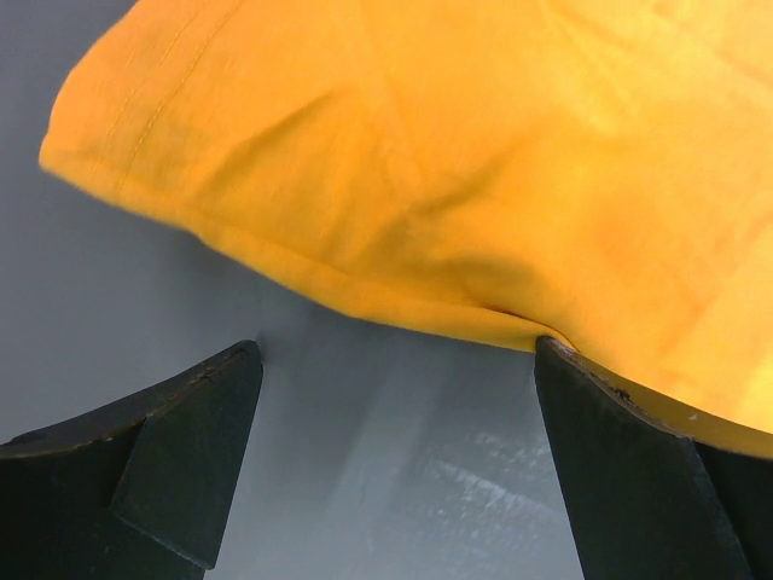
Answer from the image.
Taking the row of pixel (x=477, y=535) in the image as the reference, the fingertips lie above it.
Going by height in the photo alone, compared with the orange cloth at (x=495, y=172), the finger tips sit lower.
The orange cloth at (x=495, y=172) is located 6.2 centimeters from the end effector's fingertips.
